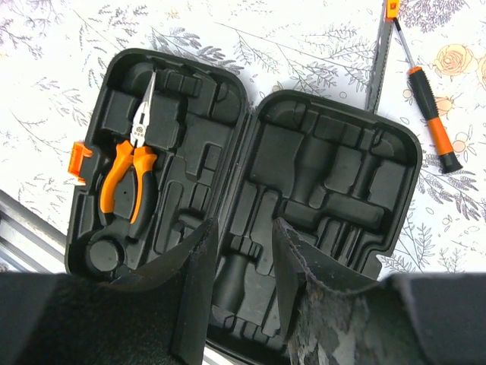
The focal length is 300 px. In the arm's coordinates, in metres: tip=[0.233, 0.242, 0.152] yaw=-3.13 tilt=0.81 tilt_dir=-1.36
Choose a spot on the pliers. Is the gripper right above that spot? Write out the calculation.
Pliers: pixel (142, 159)
Going straight down, the gripper lands at: (273, 195)
Offset right in the picture ≈ -0.127 m
Offset up in the picture ≈ 0.033 m
Picture right, in the arm's axes = (cos(yaw), sin(yaw)) = (cos(-3.13), sin(-3.13)) = (-1.000, -0.012)
Picture up, in the arm's axes = (-sin(yaw), cos(yaw)) = (0.012, -1.000)
Move = offset right * picture right + offset up * picture up = -0.127 * (-1.000, -0.012) + 0.033 * (0.012, -1.000) = (0.127, -0.031) m
New position = tip + move = (0.233, 0.242) + (0.127, -0.031) = (0.360, 0.211) m
Length of the move = sqrt(0.127^2 + (-0.031)^2) = 0.131 m
Lined up (within 0.02 m)? 0.131 >= 0.02, so no
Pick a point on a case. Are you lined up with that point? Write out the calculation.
Case: pixel (326, 165)
Going straight down, the gripper lands at: (273, 195)
Offset right in the picture ≈ 0.046 m
Offset up in the picture ≈ 0.027 m
Picture right, in the arm's axes = (cos(yaw), sin(yaw)) = (cos(-3.13), sin(-3.13)) = (-1.000, -0.012)
Picture up, in the arm's axes = (-sin(yaw), cos(yaw)) = (0.012, -1.000)
Move = offset right * picture right + offset up * picture up = 0.046 * (-1.000, -0.012) + 0.027 * (0.012, -1.000) = (-0.046, -0.028) m
New position = tip + move = (0.233, 0.242) + (-0.046, -0.028) = (0.187, 0.214) m
Length of the move = sqrt((-0.046)^2 + (-0.028)^2) = 0.054 m
Lined up (within 0.02 m)? 0.054 >= 0.02, so no
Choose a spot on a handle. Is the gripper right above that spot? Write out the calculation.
Handle: pixel (124, 159)
Going straight down, the gripper lands at: (273, 195)
Offset right in the picture ≈ -0.148 m
Offset up in the picture ≈ 0.033 m
Picture right, in the arm's axes = (cos(yaw), sin(yaw)) = (cos(-3.13), sin(-3.13)) = (-1.000, -0.012)
Picture up, in the arm's axes = (-sin(yaw), cos(yaw)) = (0.012, -1.000)
Move = offset right * picture right + offset up * picture up = -0.148 * (-1.000, -0.012) + 0.033 * (0.012, -1.000) = (0.148, -0.031) m
New position = tip + move = (0.233, 0.242) + (0.148, -0.031) = (0.381, 0.211) m
Length of the move = sqrt(0.148^2 + (-0.031)^2) = 0.151 m
Lined up (within 0.02 m)? 0.151 >= 0.02, so no
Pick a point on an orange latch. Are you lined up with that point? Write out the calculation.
Orange latch: pixel (74, 163)
Going straight down, the gripper lands at: (273, 195)
Offset right in the picture ≈ -0.222 m
Offset up in the picture ≈ 0.030 m
Picture right, in the arm's axes = (cos(yaw), sin(yaw)) = (cos(-3.13), sin(-3.13)) = (-1.000, -0.012)
Picture up, in the arm's axes = (-sin(yaw), cos(yaw)) = (0.012, -1.000)
Move = offset right * picture right + offset up * picture up = -0.222 * (-1.000, -0.012) + 0.030 * (0.012, -1.000) = (0.222, -0.027) m
New position = tip + move = (0.233, 0.242) + (0.222, -0.027) = (0.455, 0.215) m
Length of the move = sqrt(0.222^2 + (-0.027)^2) = 0.224 m
Lined up (within 0.02 m)? 0.224 >= 0.02, so no
